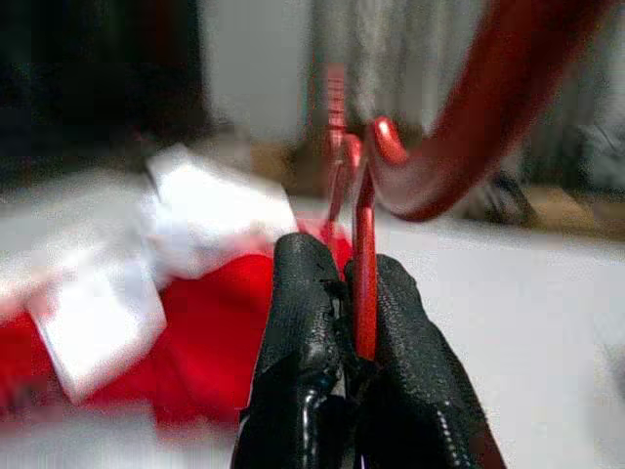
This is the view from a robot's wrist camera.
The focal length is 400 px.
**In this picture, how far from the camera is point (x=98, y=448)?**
25.0 centimeters.

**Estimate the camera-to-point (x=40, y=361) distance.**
26.4 centimeters.

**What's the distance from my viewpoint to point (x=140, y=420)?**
26.8 centimeters.

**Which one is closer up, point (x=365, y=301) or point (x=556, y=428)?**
Point (x=365, y=301).

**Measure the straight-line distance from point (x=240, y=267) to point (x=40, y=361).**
14.5 centimeters.

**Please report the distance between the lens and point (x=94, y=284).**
28.2 centimeters.

